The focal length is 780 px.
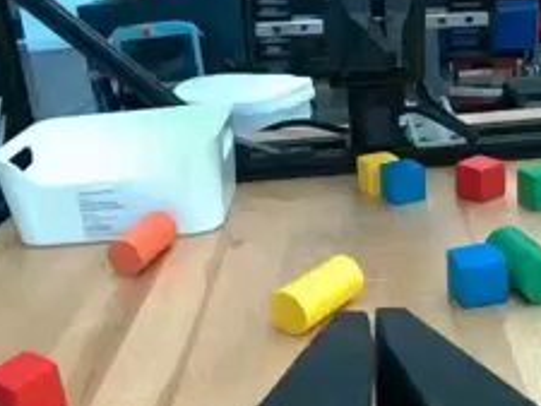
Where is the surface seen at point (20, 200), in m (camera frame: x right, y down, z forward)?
(-0.206, -0.002, 0.650)

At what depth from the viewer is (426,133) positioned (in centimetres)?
78.3

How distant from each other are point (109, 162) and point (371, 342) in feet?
2.23

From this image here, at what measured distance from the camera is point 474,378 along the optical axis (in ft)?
0.26

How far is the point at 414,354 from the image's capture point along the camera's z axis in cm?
8.7

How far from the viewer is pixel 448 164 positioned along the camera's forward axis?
0.75 m

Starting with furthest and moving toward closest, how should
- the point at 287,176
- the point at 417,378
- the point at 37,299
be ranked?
the point at 287,176, the point at 37,299, the point at 417,378

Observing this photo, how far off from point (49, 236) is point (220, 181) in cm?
15.4

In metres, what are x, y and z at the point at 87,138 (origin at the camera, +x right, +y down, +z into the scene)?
(-0.174, -0.062, 0.749)

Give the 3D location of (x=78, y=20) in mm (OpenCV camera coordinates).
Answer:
(-182, -173, 743)

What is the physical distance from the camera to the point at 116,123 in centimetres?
74.5

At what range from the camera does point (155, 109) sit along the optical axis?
0.76m

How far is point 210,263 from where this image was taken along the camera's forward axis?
59.7 centimetres

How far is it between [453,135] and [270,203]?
202mm

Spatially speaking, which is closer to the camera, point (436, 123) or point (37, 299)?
point (37, 299)

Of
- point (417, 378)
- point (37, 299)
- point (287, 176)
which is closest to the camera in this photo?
point (417, 378)

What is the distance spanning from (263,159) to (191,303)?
26.5cm

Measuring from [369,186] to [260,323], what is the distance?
23.9cm

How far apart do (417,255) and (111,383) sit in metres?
0.24

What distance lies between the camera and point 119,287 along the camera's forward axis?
57.8 cm

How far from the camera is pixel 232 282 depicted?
561 millimetres

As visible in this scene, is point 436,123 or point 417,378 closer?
point 417,378
